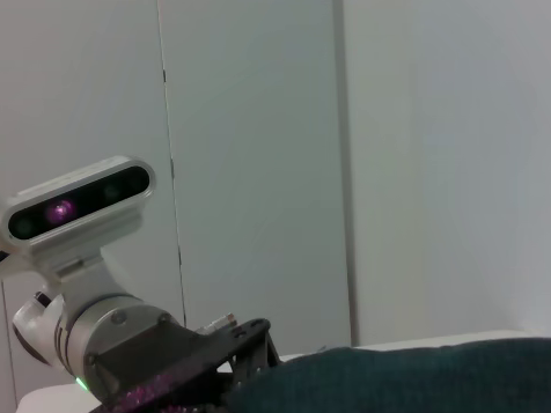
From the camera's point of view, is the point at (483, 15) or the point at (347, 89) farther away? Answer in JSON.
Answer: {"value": "point at (347, 89)"}
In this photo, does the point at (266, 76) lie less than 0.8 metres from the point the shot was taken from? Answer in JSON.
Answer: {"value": false}
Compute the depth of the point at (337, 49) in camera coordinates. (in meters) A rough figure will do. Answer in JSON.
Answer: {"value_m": 1.4}
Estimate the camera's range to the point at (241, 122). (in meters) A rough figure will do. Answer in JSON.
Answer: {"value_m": 1.4}
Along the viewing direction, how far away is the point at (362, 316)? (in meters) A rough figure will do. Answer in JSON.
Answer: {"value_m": 1.4}
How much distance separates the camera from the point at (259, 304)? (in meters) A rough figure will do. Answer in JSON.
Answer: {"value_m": 1.4}
